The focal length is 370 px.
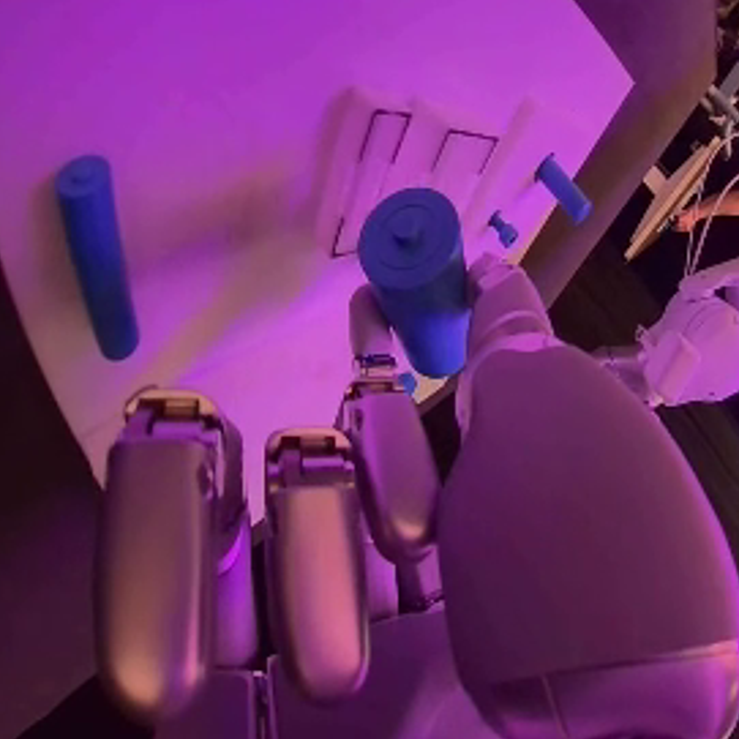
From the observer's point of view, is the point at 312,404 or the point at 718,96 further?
the point at 718,96

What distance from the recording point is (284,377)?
0.22m

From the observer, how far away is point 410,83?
12.9 centimetres

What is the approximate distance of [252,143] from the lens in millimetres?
110

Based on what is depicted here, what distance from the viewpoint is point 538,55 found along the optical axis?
5.97 inches

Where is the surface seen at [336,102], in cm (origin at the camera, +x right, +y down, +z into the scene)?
(-1.4, -7.4, 11.8)

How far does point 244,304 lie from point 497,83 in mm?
145

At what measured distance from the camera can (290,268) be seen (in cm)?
16.1

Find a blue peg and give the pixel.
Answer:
(94, 249)

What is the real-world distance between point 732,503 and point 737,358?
2.20 meters

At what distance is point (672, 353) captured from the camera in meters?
0.26

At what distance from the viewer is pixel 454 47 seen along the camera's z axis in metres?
0.13

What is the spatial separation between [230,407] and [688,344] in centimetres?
36.6

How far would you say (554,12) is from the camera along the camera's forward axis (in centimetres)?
13.4

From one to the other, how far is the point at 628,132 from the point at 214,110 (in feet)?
1.36

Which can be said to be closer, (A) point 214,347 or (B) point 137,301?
(B) point 137,301

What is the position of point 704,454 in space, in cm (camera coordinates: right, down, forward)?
(184.7, 37.0, 145.1)

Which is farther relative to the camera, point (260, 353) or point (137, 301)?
point (260, 353)
